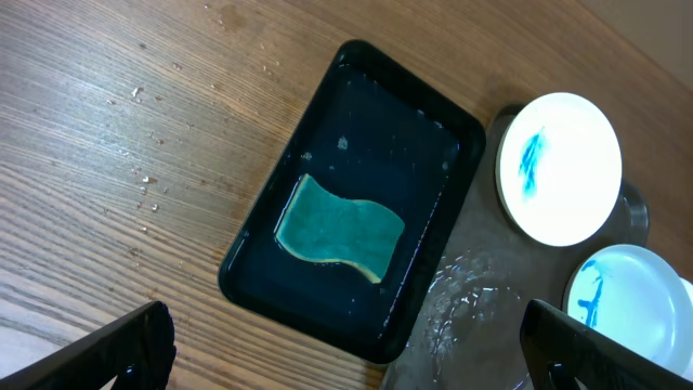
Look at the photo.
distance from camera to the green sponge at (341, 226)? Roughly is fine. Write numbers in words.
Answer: Thirty-three centimetres.
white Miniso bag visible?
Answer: No.
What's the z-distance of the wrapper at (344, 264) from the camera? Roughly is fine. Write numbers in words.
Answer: Not in frame.
